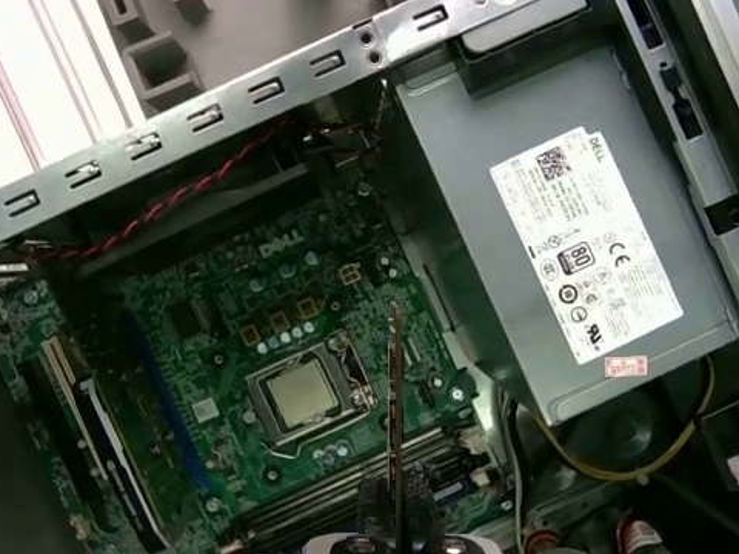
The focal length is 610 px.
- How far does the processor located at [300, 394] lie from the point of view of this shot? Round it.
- The distance between the lens and the processor located at [300, 394] is 35cm.
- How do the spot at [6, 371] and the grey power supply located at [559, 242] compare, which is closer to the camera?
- Weighing the spot at [6, 371] against the grey power supply located at [559, 242] for camera distance, the nearer is the grey power supply located at [559, 242].
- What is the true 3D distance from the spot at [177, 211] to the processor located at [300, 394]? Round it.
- The actual distance between the spot at [177, 211] and the processor located at [300, 394] is close to 17cm.
